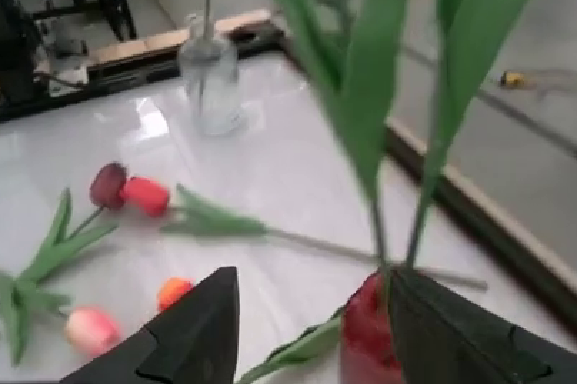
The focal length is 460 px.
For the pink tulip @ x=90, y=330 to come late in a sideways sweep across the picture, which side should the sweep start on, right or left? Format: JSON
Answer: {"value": "right"}
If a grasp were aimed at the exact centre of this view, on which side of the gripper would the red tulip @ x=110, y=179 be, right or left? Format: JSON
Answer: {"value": "left"}
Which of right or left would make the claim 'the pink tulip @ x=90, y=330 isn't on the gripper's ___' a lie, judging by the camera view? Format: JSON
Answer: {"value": "left"}
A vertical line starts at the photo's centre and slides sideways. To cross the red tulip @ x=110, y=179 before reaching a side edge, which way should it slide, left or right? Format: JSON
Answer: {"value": "left"}
